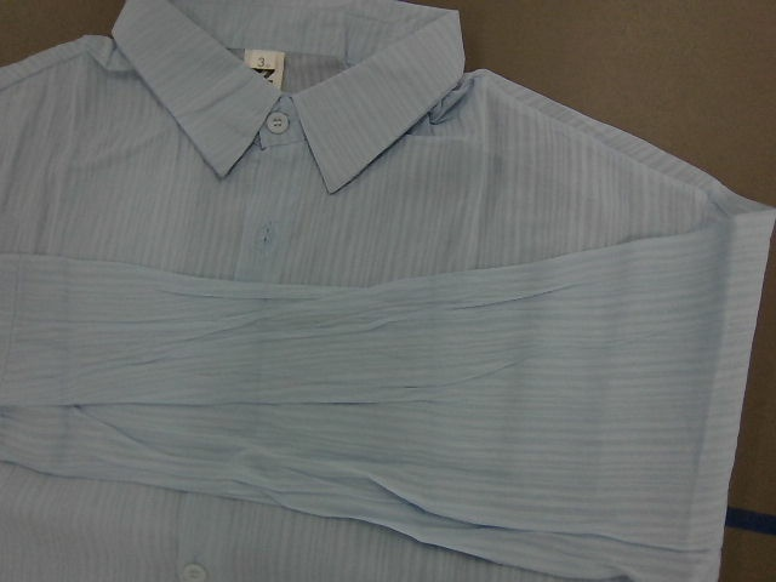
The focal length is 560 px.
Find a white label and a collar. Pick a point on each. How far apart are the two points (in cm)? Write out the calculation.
White label: pixel (264, 61), depth ≈ 33.7 cm
Collar: pixel (392, 43), depth ≈ 33.2 cm
Difference across the image ≈ 7.7 cm
Depth difference = 33.7 − 33.2 = 0.5 cm
Distance = √(difference across the image² + depth difference²) = √(7.7² + 0.5²) = 7.7 cm
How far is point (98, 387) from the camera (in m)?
0.315
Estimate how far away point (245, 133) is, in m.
0.330
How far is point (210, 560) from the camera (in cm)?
28.9
